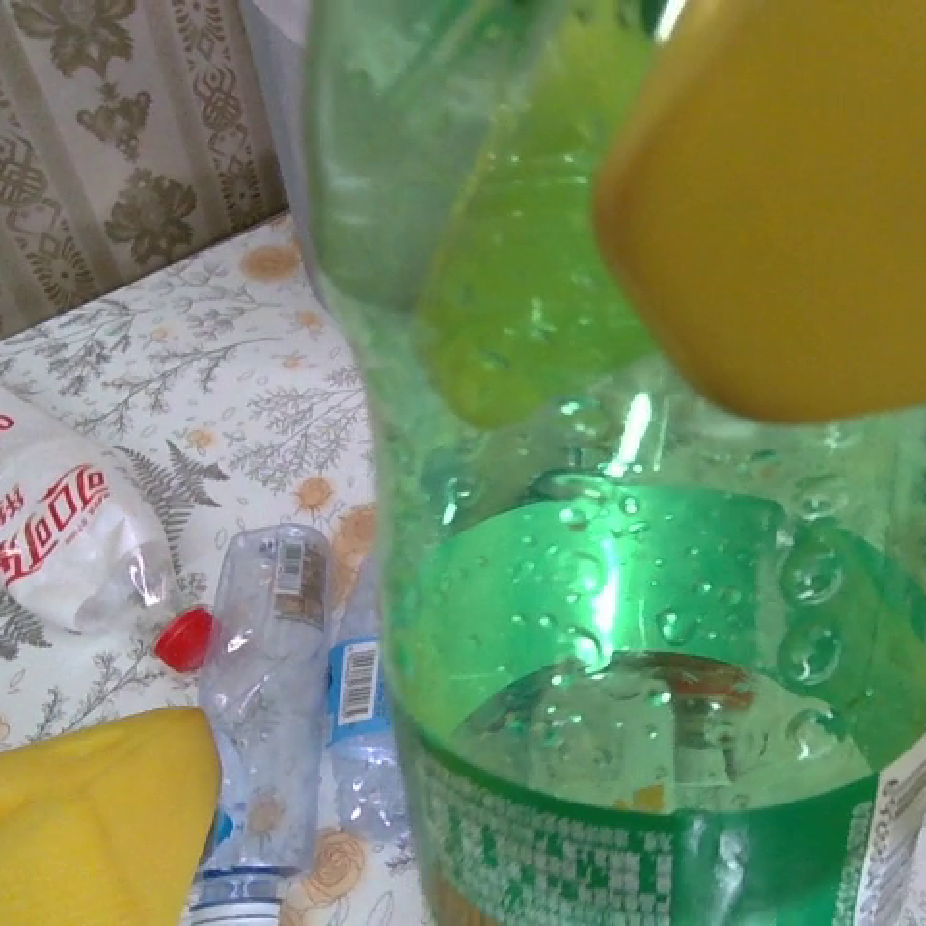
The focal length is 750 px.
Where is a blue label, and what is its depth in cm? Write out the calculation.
Pixel: (357, 683)
Edge pixels: (358, 637), (358, 734)
Size in the image = 734 - 637 = 97 px
True size ~ 4.4 cm
Depth = focal length * true size / size in the image = 750 * 4.4 / 97 = 34.0 cm
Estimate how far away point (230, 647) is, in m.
0.338
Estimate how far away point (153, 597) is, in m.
0.384
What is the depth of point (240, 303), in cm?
52.2
